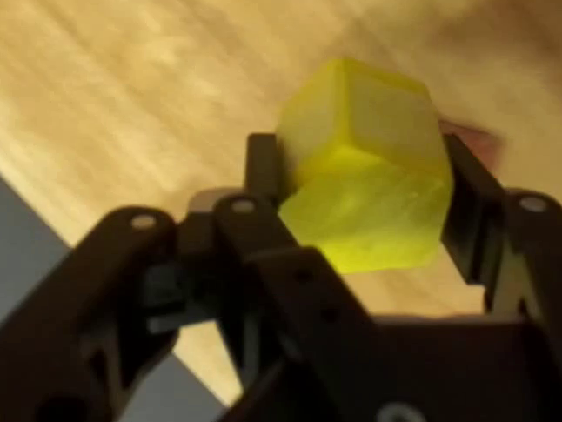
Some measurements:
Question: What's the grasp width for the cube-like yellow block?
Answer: The cube-like yellow block: about 0.037 m.

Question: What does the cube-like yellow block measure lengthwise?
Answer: I'd say 0.056 m.

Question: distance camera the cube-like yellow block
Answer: About 0.140 m.

